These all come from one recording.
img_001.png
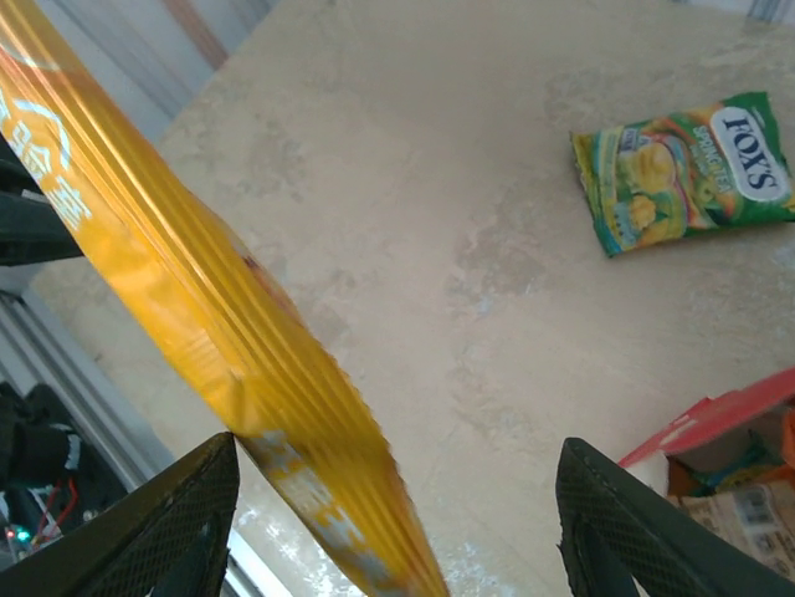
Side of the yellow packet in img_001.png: left.
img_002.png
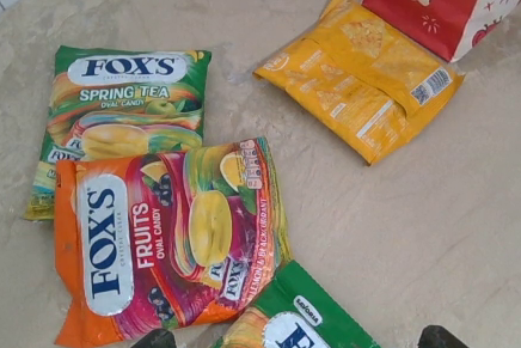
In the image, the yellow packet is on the right.
